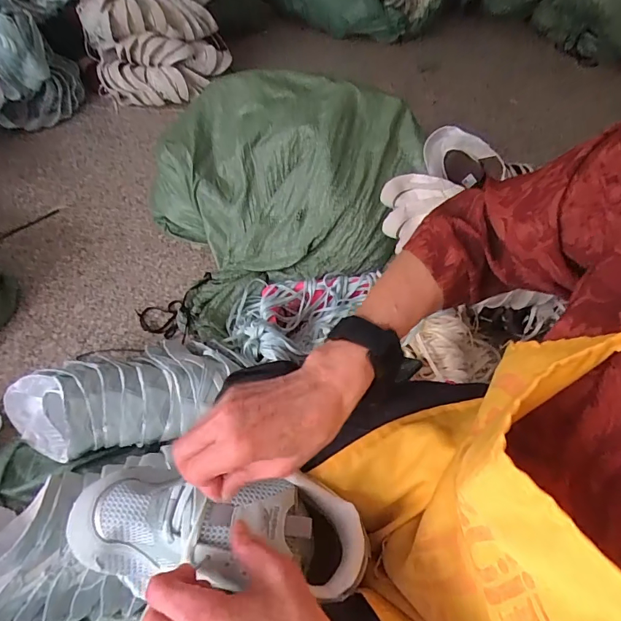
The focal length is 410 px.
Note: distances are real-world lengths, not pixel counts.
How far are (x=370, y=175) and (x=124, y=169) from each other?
83.3cm

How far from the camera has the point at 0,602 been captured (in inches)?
21.44

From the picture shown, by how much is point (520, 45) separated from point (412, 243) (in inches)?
52.49

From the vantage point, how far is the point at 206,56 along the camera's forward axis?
47.53 inches

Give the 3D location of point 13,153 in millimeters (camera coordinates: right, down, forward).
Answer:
(-982, -520, 1341)

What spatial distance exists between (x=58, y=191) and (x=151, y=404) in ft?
2.962

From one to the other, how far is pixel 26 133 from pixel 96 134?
10.33 inches

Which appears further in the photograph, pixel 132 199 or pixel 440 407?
pixel 132 199

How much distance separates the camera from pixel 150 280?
1.019 m

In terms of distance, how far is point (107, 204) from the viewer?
3.896 feet

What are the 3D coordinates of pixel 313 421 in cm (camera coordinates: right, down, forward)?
(0.3, 8.3, 30.1)

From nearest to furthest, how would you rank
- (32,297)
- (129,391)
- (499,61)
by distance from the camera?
1. (129,391)
2. (32,297)
3. (499,61)

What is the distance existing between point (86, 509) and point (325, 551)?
21.4 centimetres

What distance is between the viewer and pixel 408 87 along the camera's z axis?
4.313 ft

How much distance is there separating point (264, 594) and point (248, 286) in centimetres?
74.4

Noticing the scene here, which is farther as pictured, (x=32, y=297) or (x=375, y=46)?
(x=375, y=46)

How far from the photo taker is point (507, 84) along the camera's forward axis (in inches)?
54.21

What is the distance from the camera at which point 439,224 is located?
0.349 meters

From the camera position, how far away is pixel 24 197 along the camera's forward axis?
3.977ft

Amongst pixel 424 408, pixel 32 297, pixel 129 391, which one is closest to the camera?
pixel 424 408

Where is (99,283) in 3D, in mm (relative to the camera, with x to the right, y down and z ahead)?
(-528, -68, 1018)

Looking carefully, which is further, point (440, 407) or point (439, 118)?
point (439, 118)

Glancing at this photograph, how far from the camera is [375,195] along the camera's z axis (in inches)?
32.69
